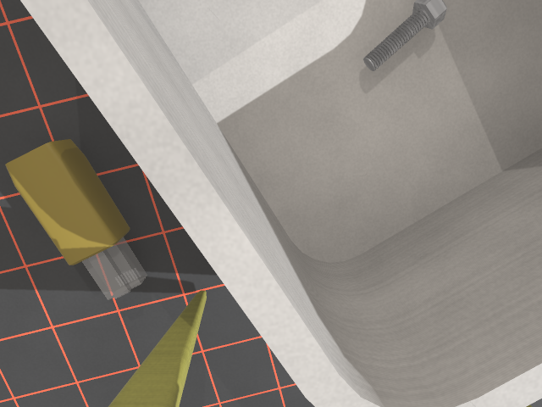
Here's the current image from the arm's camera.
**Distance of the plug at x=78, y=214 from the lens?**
It's about 9.9 centimetres away.

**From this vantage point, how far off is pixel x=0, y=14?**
About 9.9 centimetres from the camera.

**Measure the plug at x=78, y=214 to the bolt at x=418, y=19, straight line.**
10.7 centimetres or so.

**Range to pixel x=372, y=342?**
Close to 7.7 centimetres.

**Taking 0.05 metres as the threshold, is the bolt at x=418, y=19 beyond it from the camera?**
yes

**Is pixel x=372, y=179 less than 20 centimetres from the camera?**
yes

